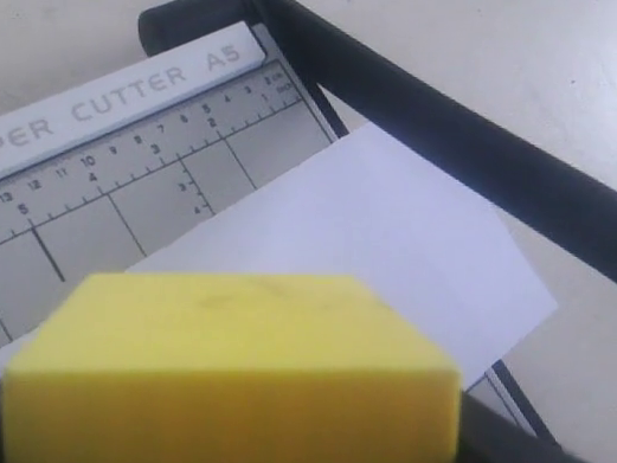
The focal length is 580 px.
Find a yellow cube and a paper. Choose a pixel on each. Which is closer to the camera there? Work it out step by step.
Yellow cube: at (226, 420), depth ≈ 8.0 cm
Paper: at (368, 212), depth ≈ 22.8 cm
Comparison: 8.0 < 22.8
Closer: yellow cube
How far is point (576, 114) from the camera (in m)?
0.320
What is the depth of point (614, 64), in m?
0.338
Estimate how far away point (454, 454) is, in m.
0.084
